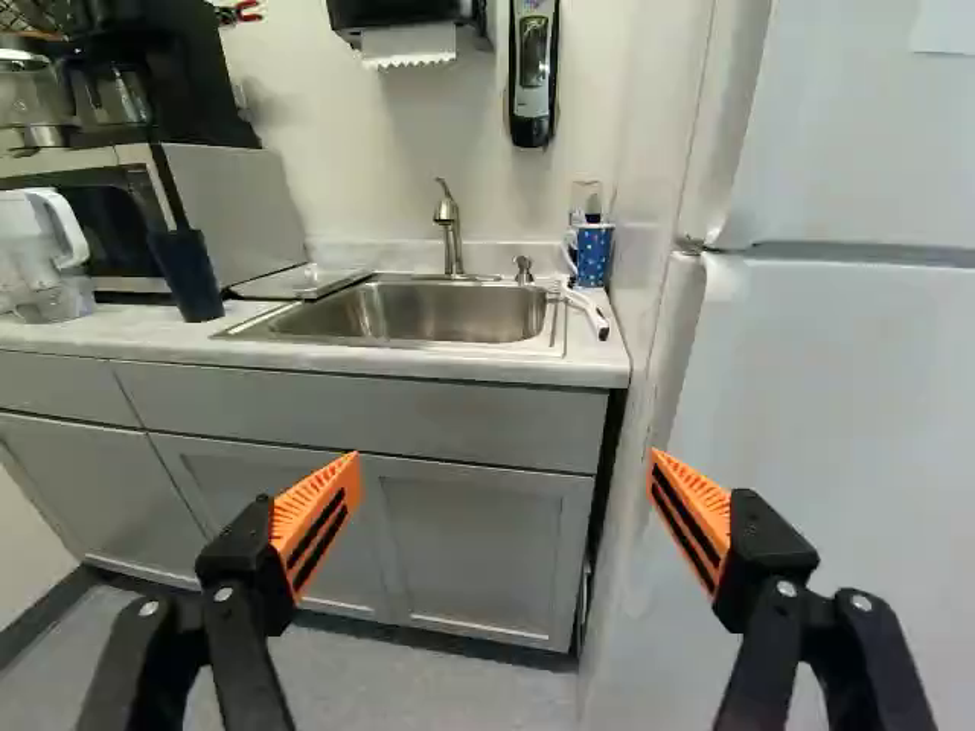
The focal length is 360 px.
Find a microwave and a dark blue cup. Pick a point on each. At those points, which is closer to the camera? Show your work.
Microwave: pixel (238, 215), depth ≈ 84.8 cm
Dark blue cup: pixel (186, 273), depth ≈ 65.8 cm
Compare the depths: 65.8 < 84.8
Closer to the camera: dark blue cup
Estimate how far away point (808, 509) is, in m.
0.392
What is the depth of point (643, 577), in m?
0.484
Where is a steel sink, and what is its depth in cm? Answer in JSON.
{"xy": [436, 314], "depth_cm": 98.5}
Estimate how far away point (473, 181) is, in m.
0.975
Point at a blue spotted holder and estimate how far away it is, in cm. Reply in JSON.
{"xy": [593, 253], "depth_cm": 84.9}
